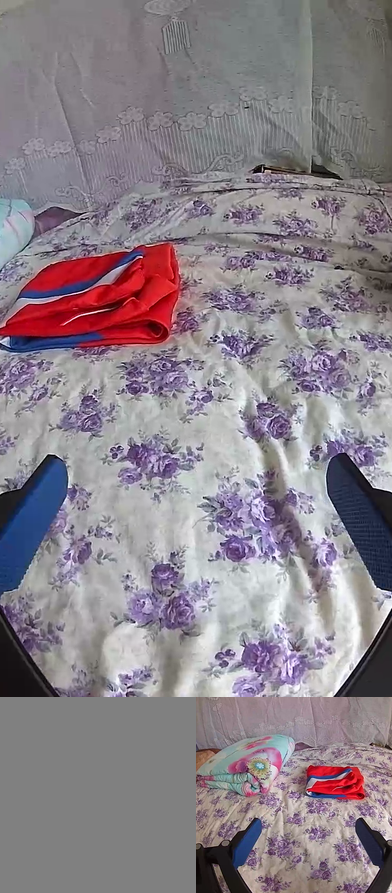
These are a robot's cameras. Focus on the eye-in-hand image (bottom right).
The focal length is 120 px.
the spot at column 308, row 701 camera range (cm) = 48.0
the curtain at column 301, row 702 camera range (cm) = 48.7
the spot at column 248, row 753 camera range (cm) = 42.4
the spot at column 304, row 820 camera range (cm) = 31.1
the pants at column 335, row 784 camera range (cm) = 36.6
